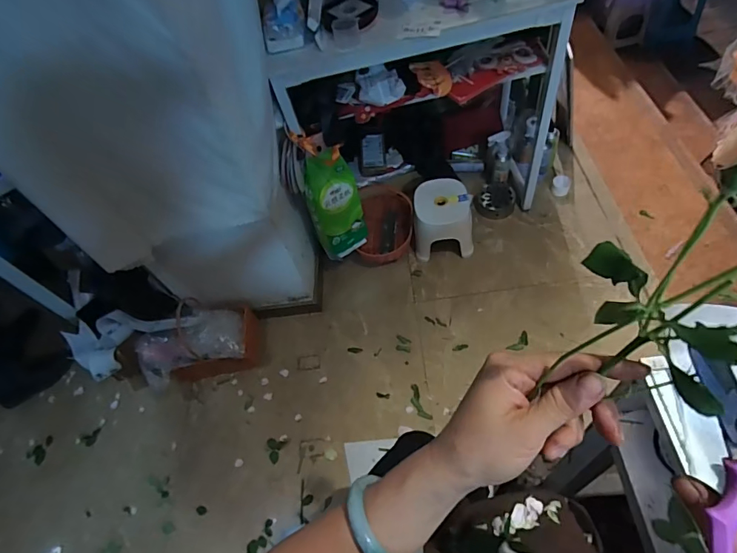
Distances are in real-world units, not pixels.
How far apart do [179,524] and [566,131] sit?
6.265 feet

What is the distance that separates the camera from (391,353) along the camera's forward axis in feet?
4.60

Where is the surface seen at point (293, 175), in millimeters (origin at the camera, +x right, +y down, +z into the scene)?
(-223, -301, 1294)

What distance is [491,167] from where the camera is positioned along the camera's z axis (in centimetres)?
166.6

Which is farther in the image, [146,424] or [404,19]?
[146,424]

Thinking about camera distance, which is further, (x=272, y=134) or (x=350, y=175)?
(x=350, y=175)

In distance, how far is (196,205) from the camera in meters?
1.08

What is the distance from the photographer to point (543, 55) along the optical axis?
1.23 metres

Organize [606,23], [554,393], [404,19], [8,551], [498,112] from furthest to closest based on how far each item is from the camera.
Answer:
[606,23] > [498,112] > [8,551] > [404,19] > [554,393]

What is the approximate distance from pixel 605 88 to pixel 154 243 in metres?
2.11

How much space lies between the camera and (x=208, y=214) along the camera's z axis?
1111mm

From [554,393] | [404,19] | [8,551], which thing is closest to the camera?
[554,393]

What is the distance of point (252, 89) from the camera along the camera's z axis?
0.99 m

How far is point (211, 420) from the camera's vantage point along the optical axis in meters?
1.37

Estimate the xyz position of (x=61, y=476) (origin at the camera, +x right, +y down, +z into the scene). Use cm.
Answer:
(-92.7, 60.3, 131.0)

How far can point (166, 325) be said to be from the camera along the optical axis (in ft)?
4.38

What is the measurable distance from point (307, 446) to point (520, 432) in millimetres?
1130

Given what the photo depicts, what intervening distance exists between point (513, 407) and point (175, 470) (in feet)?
4.34

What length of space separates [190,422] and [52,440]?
43.8 centimetres

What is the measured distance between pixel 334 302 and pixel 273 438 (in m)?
0.49

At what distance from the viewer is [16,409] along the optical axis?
1.45 m

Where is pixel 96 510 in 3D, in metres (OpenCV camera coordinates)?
(-0.780, 0.672, 1.243)

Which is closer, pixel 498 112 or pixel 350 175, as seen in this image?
pixel 350 175
